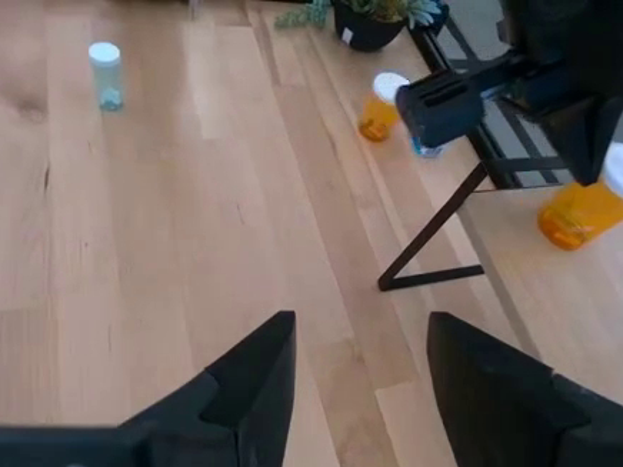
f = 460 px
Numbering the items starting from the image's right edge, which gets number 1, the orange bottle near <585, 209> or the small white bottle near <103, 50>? The orange bottle
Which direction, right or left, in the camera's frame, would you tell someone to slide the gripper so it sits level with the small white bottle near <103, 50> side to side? Left
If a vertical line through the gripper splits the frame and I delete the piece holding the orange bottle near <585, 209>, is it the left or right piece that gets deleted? Right
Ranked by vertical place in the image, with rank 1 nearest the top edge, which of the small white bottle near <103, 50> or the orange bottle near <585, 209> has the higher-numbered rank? The orange bottle
